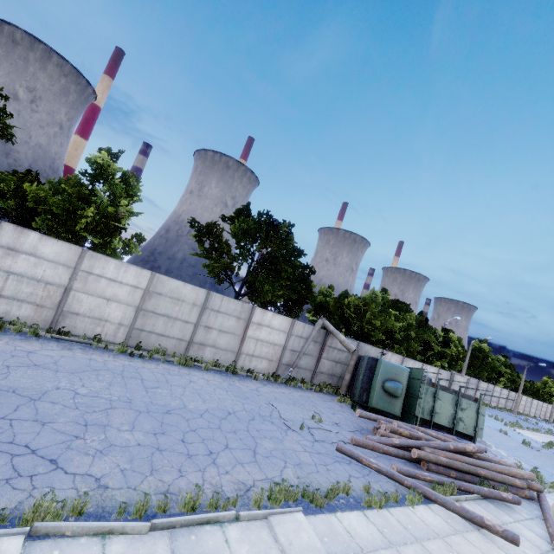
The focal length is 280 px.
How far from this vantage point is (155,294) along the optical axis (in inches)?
533

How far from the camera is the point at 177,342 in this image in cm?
1421

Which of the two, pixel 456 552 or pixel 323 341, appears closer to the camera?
pixel 456 552

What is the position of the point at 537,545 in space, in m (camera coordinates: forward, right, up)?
(8.56, 8.07, -8.31)

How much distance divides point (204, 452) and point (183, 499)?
2036 mm

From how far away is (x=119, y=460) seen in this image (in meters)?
5.94

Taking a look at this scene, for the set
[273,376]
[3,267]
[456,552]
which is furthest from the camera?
[273,376]

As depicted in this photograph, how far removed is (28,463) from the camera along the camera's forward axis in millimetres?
5102

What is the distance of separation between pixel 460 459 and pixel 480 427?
8110mm

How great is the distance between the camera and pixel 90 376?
9078mm

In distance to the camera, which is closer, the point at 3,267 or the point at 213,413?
the point at 213,413

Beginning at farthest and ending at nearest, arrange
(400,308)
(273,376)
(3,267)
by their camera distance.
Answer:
1. (400,308)
2. (273,376)
3. (3,267)

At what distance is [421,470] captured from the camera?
11.1 metres

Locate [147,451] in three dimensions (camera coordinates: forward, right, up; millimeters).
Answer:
(6547, -3059, -4122)

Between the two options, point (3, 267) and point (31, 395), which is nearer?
point (31, 395)

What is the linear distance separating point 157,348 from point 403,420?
47.4ft

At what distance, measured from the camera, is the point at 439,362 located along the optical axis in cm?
2867

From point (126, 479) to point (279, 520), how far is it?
10.5 ft

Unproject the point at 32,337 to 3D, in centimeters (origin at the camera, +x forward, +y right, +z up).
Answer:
(1052, -928, -228)

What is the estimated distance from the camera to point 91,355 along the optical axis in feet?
35.3

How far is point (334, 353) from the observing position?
19.2 meters

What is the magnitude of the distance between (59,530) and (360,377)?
52.1 ft

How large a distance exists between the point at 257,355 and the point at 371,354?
953 cm
